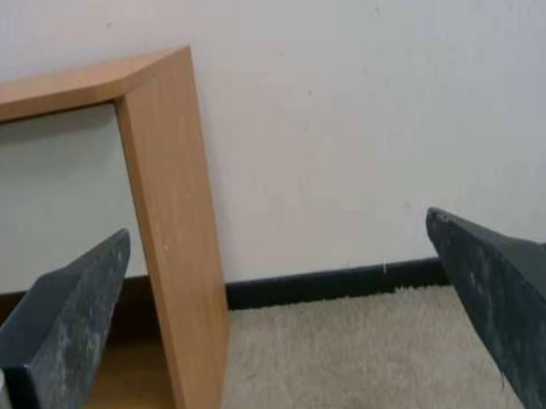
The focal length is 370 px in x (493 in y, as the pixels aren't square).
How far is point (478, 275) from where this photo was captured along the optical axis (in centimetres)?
10.5

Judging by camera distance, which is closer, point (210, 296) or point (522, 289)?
point (522, 289)

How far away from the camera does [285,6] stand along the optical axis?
661 mm

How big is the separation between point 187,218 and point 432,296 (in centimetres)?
55.0

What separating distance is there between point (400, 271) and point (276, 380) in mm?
332

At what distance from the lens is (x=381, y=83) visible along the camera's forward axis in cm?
70.5

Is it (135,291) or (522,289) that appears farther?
(135,291)

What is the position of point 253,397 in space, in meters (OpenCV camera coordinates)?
(-0.036, 0.257, 0.661)

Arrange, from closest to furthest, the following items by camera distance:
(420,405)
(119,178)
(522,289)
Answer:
(522,289)
(119,178)
(420,405)

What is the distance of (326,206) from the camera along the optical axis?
0.776 m

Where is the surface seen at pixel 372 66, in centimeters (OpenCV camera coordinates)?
(18.6, -19.4, 69.5)

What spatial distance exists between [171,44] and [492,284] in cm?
67.0

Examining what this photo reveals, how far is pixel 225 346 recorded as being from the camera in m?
0.738

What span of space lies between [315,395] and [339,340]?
0.120 m

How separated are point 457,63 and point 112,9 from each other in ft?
2.099

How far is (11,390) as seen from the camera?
7.0cm

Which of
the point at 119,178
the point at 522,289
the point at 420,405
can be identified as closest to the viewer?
the point at 522,289

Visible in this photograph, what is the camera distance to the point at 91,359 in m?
0.096

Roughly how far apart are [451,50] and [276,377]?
555 mm

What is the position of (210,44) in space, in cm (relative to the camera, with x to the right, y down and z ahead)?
(-11.5, -22.5, 67.7)

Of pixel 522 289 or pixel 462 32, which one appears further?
pixel 462 32

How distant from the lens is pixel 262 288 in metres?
0.828

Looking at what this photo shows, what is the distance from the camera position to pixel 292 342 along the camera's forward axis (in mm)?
756
